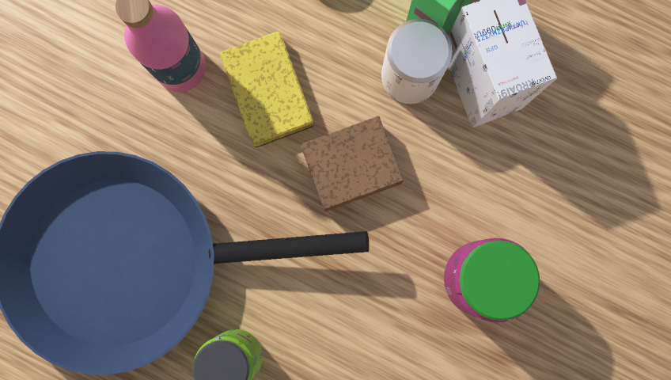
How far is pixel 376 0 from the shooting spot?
1.00 meters

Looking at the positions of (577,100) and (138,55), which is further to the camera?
(577,100)

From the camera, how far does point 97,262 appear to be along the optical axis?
0.97 meters

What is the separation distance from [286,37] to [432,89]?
0.611 ft

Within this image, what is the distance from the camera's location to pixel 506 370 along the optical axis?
965mm

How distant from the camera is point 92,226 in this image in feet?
3.21

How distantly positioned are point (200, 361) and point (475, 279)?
281 millimetres

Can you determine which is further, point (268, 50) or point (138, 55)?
point (268, 50)

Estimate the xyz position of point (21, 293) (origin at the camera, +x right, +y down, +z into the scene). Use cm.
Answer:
(-34.6, 11.4, 95.5)

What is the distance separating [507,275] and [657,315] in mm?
230

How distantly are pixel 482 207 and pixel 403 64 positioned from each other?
20.7 cm

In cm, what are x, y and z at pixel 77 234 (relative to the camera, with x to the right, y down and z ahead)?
(-29.0, 5.0, 97.6)

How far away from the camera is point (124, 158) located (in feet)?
3.11

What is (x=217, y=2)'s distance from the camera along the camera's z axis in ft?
3.29

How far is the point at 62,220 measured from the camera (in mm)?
978

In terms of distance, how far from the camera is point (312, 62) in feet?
3.27

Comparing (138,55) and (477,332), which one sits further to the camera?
(477,332)
